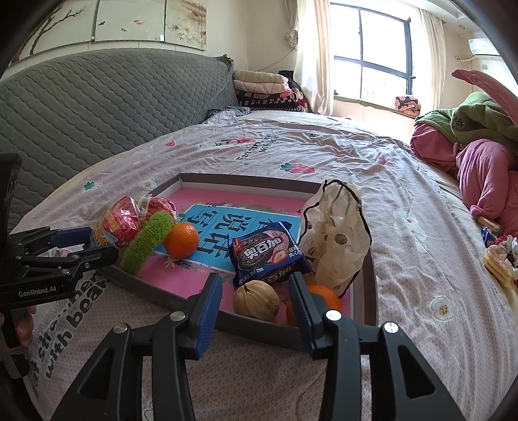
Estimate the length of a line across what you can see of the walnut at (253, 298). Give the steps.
Actual size ≈ 3.3 cm
Endpoints: (233, 293), (280, 305)
Apparent size = √((280 − 233)² + (305 − 293)²) = 49 px
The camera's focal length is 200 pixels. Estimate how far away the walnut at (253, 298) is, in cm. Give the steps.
Distance from the camera = focal length × actual size / apparent size = 200 × 3.3 / 49 = 13.5 cm
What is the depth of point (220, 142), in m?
0.572
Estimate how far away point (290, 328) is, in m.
0.107
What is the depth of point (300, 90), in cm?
193.6
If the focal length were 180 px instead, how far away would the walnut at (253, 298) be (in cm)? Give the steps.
Distance from the camera = focal length × actual size / apparent size = 180 × 3.3 / 49 = 12.1 cm
